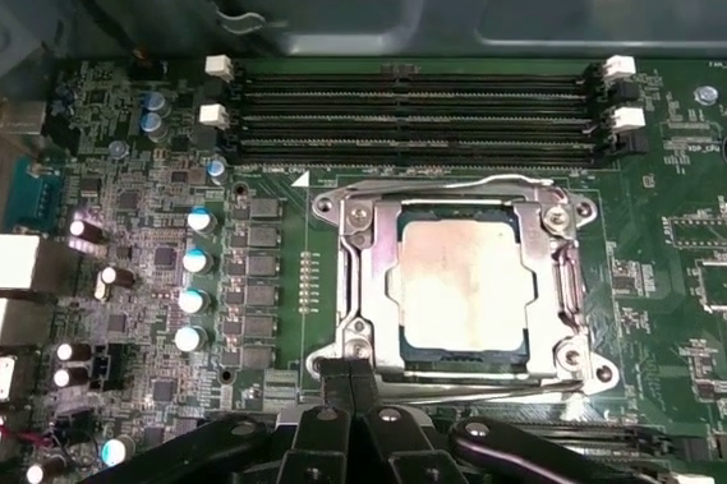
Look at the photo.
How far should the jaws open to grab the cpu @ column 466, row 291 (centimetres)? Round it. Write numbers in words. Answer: five centimetres
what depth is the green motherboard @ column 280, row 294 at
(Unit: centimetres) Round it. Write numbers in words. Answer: eighteen centimetres
